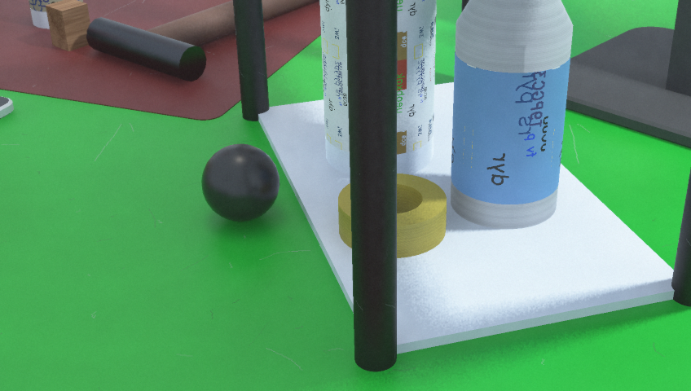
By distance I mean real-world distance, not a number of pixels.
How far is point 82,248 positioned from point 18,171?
0.362 ft

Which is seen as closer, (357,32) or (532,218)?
(357,32)

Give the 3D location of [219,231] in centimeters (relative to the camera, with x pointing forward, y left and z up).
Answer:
(52.9, 6.9, -2.0)

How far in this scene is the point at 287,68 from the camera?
0.739 meters

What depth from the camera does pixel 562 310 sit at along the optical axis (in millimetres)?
449

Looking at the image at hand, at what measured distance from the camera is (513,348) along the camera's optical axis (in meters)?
0.434

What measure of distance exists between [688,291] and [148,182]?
1.022 ft

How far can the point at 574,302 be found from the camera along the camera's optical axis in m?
0.455

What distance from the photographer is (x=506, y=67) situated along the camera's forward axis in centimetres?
47.1

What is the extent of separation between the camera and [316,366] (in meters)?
0.426

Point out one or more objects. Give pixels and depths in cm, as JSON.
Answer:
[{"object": "block", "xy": [68, 24], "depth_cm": 77.2}]

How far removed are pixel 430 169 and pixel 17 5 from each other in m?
0.499

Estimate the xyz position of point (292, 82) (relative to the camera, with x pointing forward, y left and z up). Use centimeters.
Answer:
(71.3, 3.9, 8.3)

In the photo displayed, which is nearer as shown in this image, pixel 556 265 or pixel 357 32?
pixel 357 32

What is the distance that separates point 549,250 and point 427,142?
0.113 metres

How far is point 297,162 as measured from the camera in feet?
1.931

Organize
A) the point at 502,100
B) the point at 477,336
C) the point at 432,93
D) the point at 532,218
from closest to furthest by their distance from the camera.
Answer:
1. the point at 477,336
2. the point at 502,100
3. the point at 532,218
4. the point at 432,93

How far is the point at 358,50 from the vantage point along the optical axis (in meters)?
0.352
